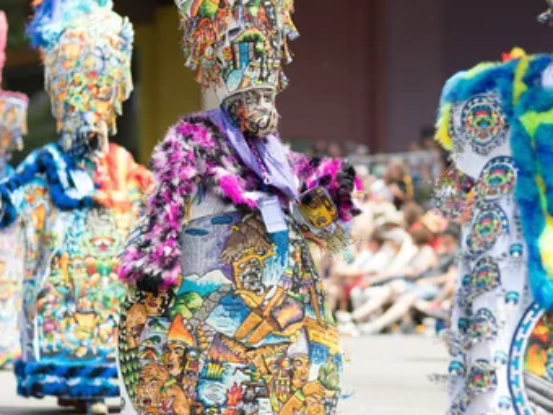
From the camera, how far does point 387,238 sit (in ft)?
65.9

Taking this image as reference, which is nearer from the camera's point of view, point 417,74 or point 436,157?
point 436,157

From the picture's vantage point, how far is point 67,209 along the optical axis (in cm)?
1140

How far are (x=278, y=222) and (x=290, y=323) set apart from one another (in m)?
0.45

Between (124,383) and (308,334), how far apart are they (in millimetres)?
858

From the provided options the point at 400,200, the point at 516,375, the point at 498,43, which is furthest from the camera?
the point at 498,43

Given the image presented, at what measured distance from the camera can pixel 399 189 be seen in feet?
71.2

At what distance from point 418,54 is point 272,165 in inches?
997

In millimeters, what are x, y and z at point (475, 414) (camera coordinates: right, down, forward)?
(604, 627, 5776)

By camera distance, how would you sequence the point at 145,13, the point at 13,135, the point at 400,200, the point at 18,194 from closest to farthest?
the point at 18,194 < the point at 13,135 < the point at 400,200 < the point at 145,13

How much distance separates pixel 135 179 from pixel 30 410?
1774 mm

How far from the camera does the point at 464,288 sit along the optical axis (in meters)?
5.97

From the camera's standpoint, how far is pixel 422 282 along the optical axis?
19507 mm

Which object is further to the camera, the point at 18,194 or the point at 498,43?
the point at 498,43

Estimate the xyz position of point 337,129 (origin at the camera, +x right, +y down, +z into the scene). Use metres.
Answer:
(1.16, -1.48, 36.13)

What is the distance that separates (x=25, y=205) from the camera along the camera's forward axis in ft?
37.8

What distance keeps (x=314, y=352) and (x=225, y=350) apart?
1.41 ft

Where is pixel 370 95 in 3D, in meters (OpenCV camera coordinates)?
(1.78, -2.14, 36.27)

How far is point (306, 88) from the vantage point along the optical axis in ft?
119

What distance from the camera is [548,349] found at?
573 cm

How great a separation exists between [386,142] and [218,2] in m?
26.9

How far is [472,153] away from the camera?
6.06 metres

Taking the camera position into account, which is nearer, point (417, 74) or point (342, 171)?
point (342, 171)
